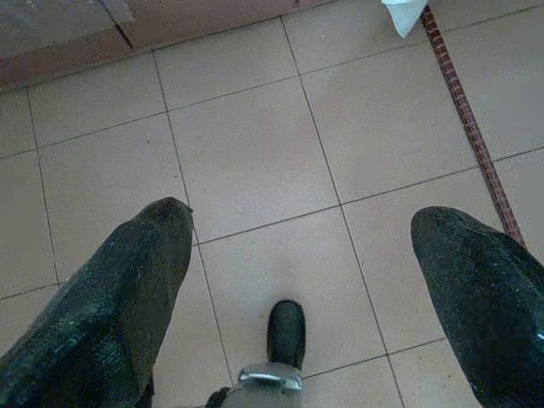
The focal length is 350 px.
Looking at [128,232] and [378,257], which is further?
[378,257]

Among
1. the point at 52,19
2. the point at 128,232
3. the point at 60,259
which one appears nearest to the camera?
the point at 128,232

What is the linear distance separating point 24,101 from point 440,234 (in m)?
0.923

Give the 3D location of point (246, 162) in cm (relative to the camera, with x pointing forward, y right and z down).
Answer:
(71.7, -5.3, -7.5)

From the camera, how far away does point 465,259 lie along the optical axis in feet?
0.241

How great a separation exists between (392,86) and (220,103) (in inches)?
14.81

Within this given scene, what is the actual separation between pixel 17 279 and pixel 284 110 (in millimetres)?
653

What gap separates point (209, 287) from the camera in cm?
67.5

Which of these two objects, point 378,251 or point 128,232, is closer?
point 128,232

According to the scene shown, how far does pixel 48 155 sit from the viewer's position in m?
0.727

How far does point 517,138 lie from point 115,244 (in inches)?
33.51

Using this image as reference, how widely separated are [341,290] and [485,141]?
1.433 ft

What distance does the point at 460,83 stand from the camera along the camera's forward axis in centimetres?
72.4

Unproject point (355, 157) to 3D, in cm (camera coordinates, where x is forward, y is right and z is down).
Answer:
(70.8, 17.8, -8.5)

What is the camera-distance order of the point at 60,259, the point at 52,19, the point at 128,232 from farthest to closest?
the point at 60,259 > the point at 52,19 > the point at 128,232

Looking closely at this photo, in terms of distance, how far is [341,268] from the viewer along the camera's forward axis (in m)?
0.672

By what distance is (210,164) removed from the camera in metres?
0.719

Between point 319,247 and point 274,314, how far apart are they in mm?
158

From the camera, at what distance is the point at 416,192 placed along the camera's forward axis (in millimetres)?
689

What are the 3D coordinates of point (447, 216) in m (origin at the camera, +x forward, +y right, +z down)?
(0.086, 0.045, 0.005)

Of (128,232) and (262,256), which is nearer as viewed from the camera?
(128,232)

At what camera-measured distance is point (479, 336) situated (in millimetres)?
70

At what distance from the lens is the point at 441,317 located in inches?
3.42
